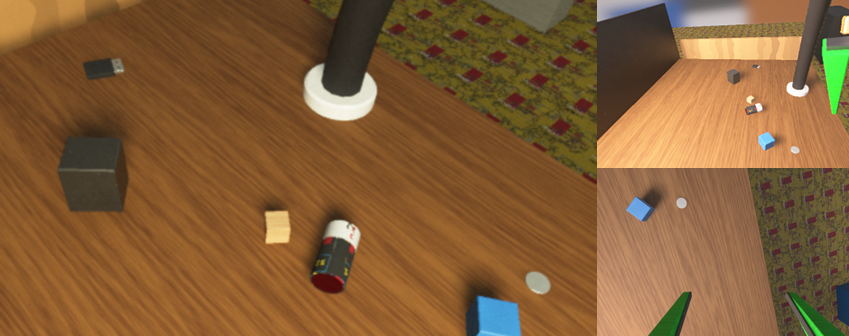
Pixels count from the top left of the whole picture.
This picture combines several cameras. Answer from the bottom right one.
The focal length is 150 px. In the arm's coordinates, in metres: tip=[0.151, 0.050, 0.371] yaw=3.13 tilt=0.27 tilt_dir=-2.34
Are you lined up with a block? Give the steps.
Block: pixel (640, 209)
Going straight down, the gripper lands at: (708, 244)
Error right in the image: about -0.142 m
Error up in the image: about 0.084 m
Image right, in the arm's axes = (cos(yaw), sin(yaw)) = (cos(3.13), sin(3.13)) = (-1.000, 0.012)
Image up, in the arm's axes = (-sin(yaw), cos(yaw)) = (-0.012, -1.000)
Move = error right * image right + error up * image up = -0.142 * (-1.000, 0.012) + 0.084 * (-0.012, -1.000) = (0.141, -0.086) m
Goal = tip + move = (0.151, 0.050) + (0.141, -0.086) = (0.292, -0.036) m
Length of the move = sqrt(0.141^2 + (-0.086)^2) = 0.165 m
Lined up (within 0.02 m)? 0.165 >= 0.02, so no
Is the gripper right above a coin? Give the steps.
Coin: pixel (681, 203)
Going straight down, the gripper lands at: (708, 244)
Error right in the image: about -0.061 m
Error up in the image: about 0.101 m
Image right, in the arm's axes = (cos(yaw), sin(yaw)) = (cos(3.13), sin(3.13)) = (-1.000, 0.012)
Image up, in the arm's axes = (-sin(yaw), cos(yaw)) = (-0.012, -1.000)
Move = error right * image right + error up * image up = -0.061 * (-1.000, 0.012) + 0.101 * (-0.012, -1.000) = (0.060, -0.102) m
Goal = tip + move = (0.151, 0.050) + (0.060, -0.102) = (0.211, -0.052) m
Length of the move = sqrt(0.060^2 + (-0.102)^2) = 0.118 m
Lined up (within 0.02 m)? 0.118 >= 0.02, so no
